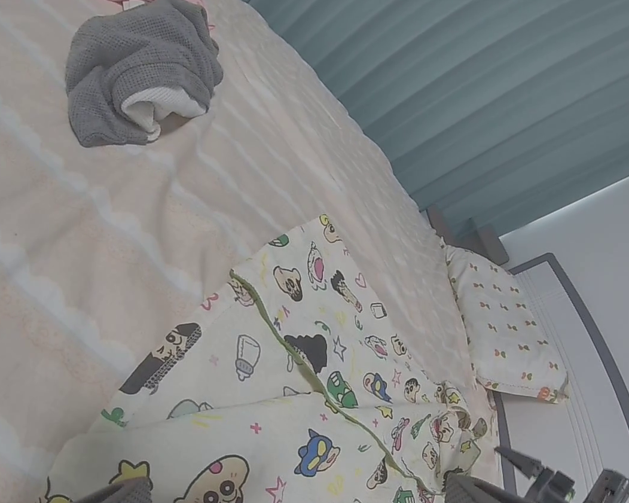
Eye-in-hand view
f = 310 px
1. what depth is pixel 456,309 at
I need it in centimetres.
Pixel 456,309 sits about 96.6 centimeters away.
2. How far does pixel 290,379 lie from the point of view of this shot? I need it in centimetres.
Around 25.2 centimeters.
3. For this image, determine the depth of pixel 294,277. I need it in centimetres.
That's 32.5 centimeters.
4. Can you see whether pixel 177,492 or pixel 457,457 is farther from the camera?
That would be pixel 457,457.
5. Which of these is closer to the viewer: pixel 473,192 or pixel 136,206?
That's pixel 136,206.
